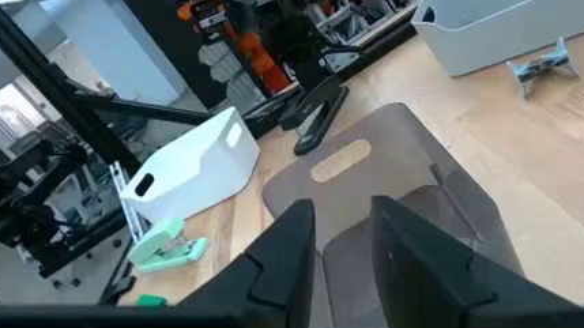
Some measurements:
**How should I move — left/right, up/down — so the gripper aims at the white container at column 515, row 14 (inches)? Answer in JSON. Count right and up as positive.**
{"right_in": 8.1, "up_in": 0.8}

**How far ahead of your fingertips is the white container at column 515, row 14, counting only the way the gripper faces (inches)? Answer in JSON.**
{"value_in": 14.1}

